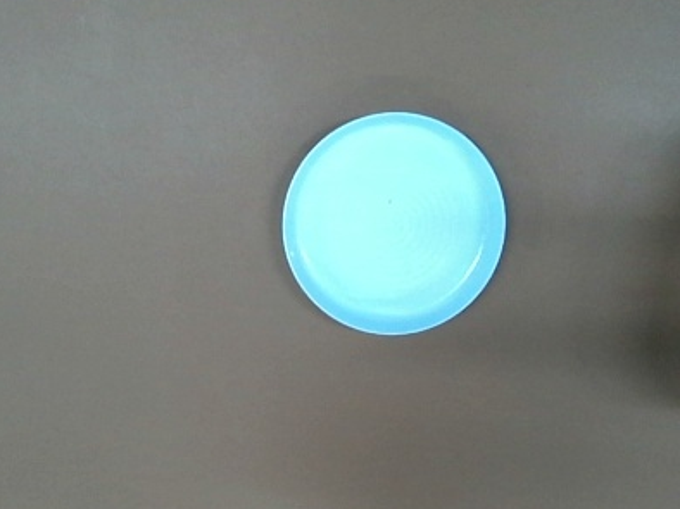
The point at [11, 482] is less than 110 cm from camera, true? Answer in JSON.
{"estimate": true}

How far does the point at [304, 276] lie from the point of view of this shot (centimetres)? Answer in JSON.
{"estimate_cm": 57.6}

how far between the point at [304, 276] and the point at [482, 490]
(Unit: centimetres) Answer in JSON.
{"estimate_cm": 26.5}

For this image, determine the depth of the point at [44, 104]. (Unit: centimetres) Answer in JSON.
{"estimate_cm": 56.8}

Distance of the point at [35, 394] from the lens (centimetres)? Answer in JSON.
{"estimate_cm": 60.7}

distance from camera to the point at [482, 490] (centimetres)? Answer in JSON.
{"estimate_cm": 61.7}

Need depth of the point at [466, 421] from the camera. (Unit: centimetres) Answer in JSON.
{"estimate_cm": 60.7}

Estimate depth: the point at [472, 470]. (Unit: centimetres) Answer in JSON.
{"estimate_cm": 61.4}

